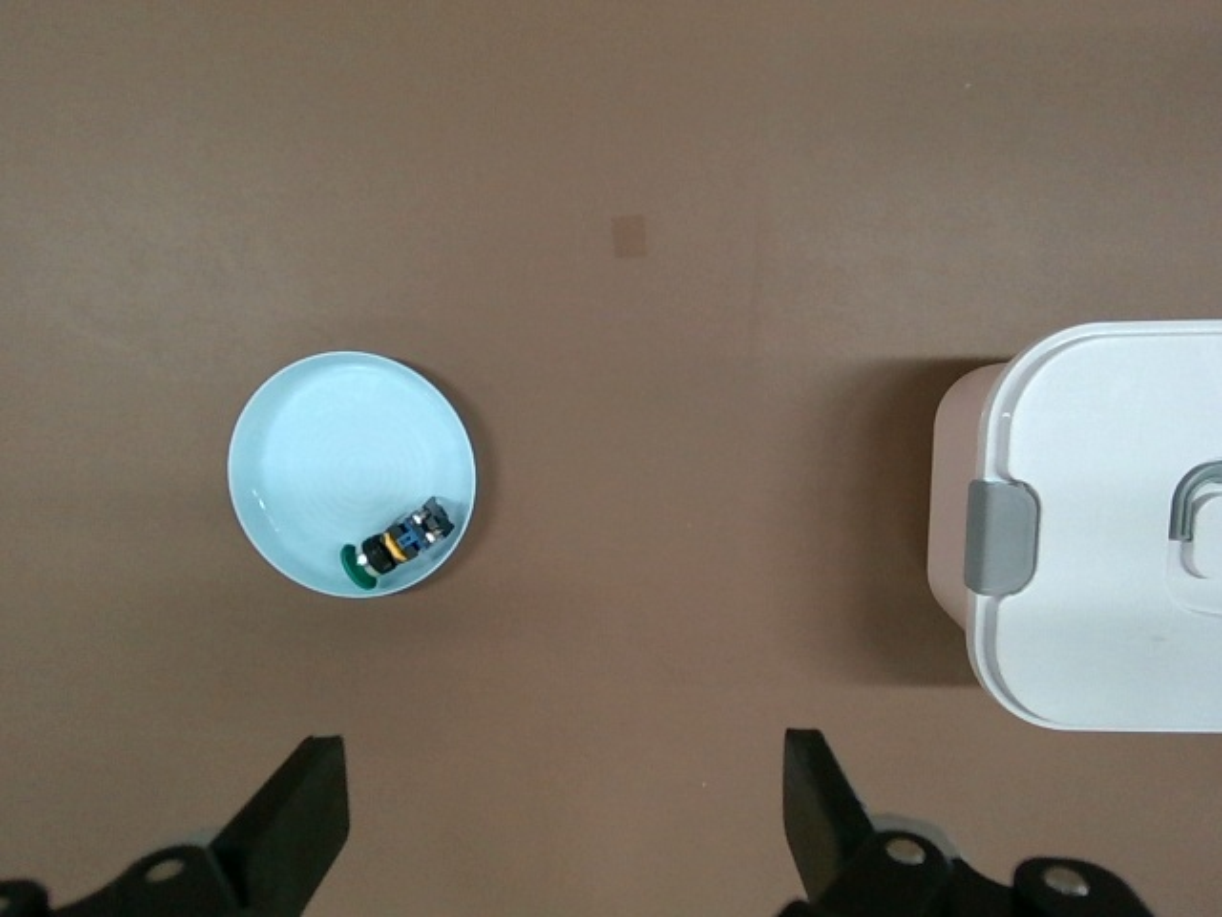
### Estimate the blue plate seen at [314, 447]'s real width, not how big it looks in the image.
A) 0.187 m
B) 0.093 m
A) 0.187 m

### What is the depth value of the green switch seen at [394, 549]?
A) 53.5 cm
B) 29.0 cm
A) 53.5 cm

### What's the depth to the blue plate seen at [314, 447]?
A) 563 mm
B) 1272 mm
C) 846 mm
A) 563 mm

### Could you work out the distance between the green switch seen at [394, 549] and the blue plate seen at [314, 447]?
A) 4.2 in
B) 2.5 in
A) 4.2 in

